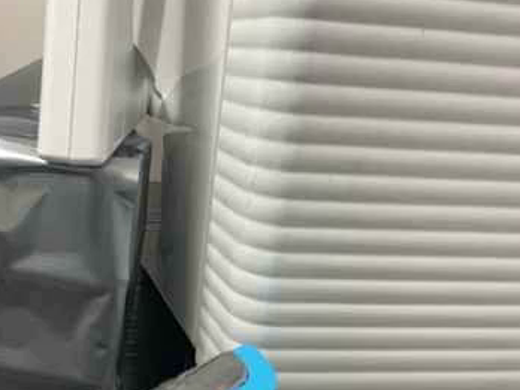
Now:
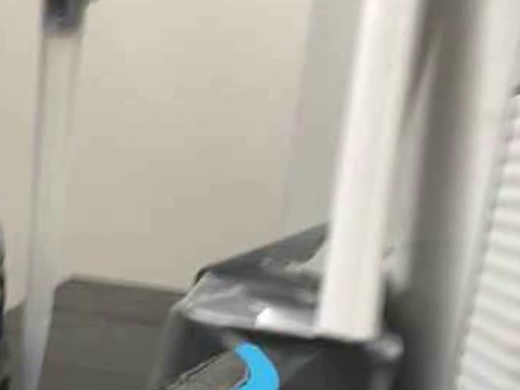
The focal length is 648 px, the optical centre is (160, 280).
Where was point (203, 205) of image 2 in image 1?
hidden
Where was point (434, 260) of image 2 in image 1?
[194, 76]
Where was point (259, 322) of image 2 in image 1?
out of view
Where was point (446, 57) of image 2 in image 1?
out of view
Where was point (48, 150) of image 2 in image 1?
out of view
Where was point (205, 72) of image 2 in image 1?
out of view
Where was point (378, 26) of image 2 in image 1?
out of view
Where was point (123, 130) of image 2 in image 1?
out of view
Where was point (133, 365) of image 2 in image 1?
out of view
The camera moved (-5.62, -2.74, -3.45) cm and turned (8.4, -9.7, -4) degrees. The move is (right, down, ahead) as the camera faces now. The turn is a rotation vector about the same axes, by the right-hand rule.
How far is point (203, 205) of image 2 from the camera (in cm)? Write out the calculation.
Match in image 1: hidden, so can't triangulate
Estimated depth ≈ 75.6 cm
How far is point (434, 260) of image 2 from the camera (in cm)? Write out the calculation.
Match in image 1: (194, 76)
Lens distortion: small
Without the rotation = (194, 76) rotated by (-8.4, 9.7, 4) degrees = (314, 180)
Shift in x = 314 - 434 = -120 px
Pixels from centre = 314 - 160 = 154 px
Depth = (focal length × move right - pixels from centre × move ahead) / shift = (648 × (-5.62) - 154 × (-3.45)) / (-120) = (-3641.76 - (-531.3)) / (-120) = -3110.46 / (-120) = 25.9 cm
